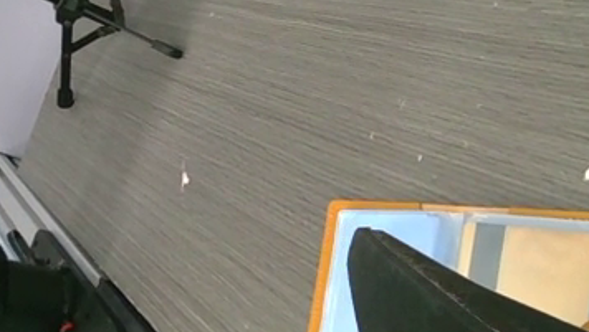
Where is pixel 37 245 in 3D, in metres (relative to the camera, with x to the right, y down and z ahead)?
(-0.237, 0.074, 0.631)

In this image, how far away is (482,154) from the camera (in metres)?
0.335

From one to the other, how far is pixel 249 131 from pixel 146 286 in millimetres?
138

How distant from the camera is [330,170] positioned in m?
0.400

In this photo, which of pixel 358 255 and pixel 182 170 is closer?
pixel 358 255

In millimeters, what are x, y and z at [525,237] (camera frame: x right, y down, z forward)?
(87, 28, 298)

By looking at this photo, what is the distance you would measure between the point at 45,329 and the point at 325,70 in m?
0.303

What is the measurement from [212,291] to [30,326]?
0.179 m

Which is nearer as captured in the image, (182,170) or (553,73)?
(553,73)

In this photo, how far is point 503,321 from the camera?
0.324 ft

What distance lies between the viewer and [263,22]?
1.579 ft

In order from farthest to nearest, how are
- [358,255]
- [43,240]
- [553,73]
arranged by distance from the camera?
[43,240] → [553,73] → [358,255]

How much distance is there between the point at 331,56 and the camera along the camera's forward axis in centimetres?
42.3

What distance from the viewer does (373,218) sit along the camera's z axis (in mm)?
358

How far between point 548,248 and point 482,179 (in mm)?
50

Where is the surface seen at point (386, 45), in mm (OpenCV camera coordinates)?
(46, -64, 395)

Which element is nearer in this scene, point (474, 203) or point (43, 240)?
point (474, 203)

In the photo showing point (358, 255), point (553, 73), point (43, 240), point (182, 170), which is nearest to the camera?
point (358, 255)

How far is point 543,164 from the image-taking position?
313 millimetres

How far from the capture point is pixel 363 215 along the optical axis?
36.2 cm

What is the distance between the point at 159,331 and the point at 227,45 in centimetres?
20.4

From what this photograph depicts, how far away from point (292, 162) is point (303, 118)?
0.027m

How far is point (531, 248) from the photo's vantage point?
295 millimetres
